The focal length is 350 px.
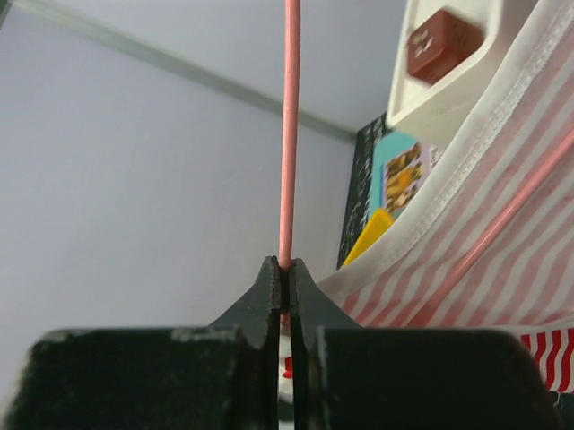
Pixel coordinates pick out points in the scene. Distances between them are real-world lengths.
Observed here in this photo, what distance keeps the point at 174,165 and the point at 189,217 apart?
140mm

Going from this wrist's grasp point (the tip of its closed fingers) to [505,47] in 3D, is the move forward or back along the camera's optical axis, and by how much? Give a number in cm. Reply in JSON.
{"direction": "forward", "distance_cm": 16.8}

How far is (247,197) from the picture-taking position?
0.959 metres

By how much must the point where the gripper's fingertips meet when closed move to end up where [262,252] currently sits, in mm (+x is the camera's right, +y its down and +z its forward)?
(-74, 70, 798)

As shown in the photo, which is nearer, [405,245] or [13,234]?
[405,245]

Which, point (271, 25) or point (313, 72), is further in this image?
point (313, 72)

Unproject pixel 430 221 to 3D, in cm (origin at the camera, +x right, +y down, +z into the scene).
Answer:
(6.1, 0.1, 15.3)

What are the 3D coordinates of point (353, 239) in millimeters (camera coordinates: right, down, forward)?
(173, 57, 961)

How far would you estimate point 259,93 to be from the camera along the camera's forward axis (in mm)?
1007

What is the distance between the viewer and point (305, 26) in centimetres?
75.0

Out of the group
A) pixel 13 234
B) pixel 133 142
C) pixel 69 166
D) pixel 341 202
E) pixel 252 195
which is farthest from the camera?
pixel 341 202

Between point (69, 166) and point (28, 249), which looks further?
point (69, 166)

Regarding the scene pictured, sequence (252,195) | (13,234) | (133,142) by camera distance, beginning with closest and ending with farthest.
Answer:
(13,234) < (133,142) < (252,195)

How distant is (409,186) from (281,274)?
0.738 meters

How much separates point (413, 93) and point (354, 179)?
585 millimetres

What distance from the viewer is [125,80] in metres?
0.883

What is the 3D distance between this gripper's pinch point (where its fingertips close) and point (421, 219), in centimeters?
6.2

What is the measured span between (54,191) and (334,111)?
29.60 inches

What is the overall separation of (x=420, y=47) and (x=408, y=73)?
0.088 feet

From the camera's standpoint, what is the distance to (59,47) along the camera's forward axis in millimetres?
835

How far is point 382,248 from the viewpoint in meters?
0.157

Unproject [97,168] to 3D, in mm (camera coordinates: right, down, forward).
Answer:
(-455, -118, 821)

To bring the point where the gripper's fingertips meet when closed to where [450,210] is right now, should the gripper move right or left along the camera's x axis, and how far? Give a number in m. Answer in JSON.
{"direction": "right", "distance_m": 0.072}

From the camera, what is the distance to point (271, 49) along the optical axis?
2.742 ft

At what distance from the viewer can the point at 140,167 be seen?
0.861 m

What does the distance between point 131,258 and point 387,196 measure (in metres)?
0.630

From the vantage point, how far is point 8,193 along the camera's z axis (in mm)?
743
